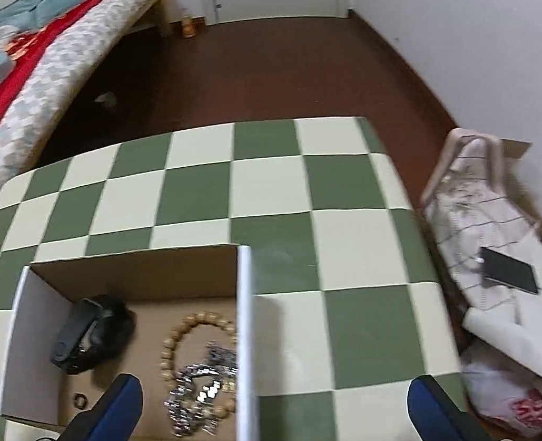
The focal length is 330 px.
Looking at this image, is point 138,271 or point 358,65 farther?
point 358,65

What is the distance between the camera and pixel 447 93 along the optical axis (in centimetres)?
103.3

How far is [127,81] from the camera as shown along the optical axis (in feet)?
4.863

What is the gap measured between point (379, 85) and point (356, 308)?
1.321m

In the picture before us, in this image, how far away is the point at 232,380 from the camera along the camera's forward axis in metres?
0.211

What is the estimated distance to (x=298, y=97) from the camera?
1232 millimetres

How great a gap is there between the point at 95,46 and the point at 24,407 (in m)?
1.029

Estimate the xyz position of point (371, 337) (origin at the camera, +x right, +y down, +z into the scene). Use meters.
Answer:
(0.077, 0.087, 0.228)

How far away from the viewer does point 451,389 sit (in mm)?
197

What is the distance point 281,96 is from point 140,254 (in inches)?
45.83

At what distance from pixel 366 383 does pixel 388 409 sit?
26 mm

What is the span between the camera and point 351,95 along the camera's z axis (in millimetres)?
1239

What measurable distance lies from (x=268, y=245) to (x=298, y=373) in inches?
4.42

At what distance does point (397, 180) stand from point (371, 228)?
7.7 centimetres

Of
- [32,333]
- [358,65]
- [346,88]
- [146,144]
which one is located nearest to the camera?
[32,333]

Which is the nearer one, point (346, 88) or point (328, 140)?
point (328, 140)

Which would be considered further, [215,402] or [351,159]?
[351,159]

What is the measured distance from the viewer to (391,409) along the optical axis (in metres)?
0.193

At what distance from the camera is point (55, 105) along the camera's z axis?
60.8 cm

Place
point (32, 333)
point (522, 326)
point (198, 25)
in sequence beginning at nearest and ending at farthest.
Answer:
point (32, 333) → point (522, 326) → point (198, 25)

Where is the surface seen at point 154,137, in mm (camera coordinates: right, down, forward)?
(-148, -111, 394)

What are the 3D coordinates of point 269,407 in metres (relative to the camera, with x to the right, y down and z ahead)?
(-0.001, 0.129, 0.201)

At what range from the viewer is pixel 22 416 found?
15.1cm
